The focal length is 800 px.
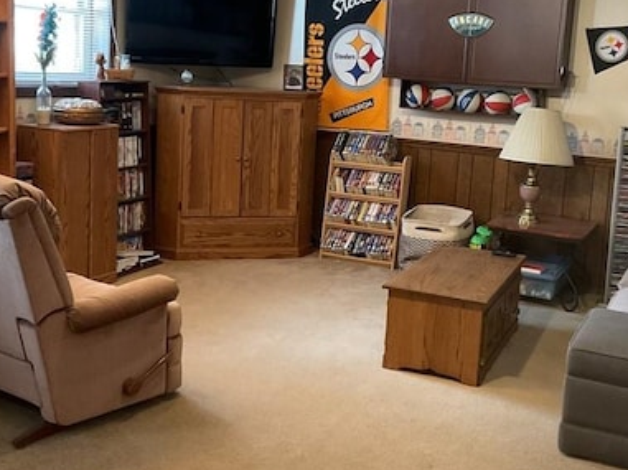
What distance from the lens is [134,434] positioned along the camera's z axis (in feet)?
10.7

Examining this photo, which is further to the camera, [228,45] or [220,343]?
[228,45]

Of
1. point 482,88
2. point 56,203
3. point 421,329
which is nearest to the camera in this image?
point 421,329

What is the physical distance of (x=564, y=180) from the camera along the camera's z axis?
18.1ft

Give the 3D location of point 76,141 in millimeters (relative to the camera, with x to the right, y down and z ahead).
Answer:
(-1398, -556, 4741)

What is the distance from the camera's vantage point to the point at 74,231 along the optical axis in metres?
4.83

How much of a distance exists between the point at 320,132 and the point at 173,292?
3.17 m

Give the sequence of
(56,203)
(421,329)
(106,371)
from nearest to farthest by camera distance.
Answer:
(106,371), (421,329), (56,203)

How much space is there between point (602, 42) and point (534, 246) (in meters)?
1.47

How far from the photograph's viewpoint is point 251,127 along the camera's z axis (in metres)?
5.77

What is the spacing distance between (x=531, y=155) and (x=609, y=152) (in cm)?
66

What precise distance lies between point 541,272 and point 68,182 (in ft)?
9.71

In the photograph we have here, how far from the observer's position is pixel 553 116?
16.9ft

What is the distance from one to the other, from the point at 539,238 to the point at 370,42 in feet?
6.30

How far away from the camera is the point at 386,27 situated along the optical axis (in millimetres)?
5687

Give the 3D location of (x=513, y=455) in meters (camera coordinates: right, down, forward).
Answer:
(0.79, 0.87, 3.22)

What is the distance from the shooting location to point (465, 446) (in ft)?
10.8

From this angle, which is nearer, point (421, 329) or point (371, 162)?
point (421, 329)

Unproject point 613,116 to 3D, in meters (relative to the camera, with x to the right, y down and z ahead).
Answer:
(2.02, -0.80, 5.32)

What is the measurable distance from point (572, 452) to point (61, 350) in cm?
201

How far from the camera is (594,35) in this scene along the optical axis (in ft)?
17.3

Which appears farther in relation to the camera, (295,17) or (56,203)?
(295,17)

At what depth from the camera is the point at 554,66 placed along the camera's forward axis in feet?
17.1
